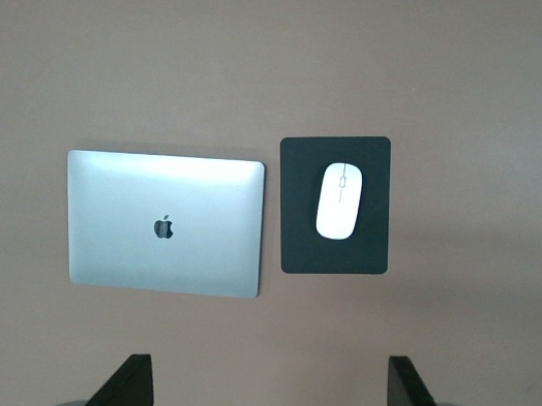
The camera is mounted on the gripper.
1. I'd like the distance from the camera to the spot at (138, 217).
63.1 centimeters
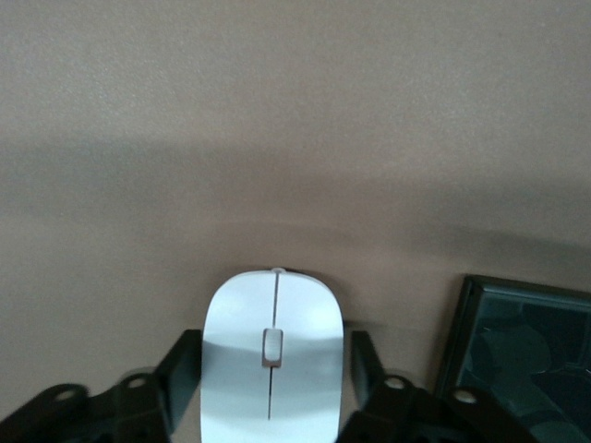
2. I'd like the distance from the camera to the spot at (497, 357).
13.9 centimeters
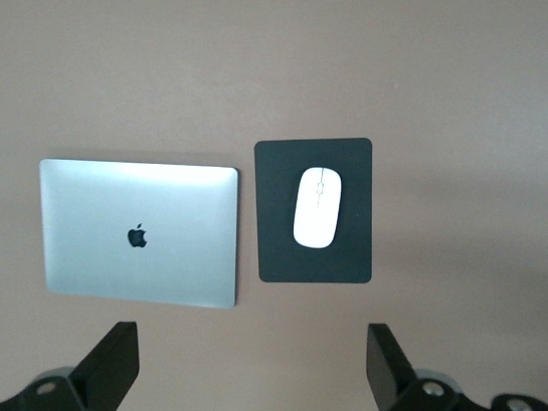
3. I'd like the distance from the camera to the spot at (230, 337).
60.2 centimeters
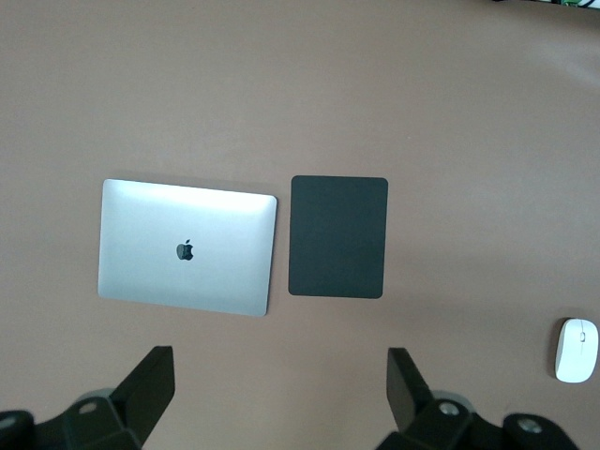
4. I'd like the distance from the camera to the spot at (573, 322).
60.4 centimeters
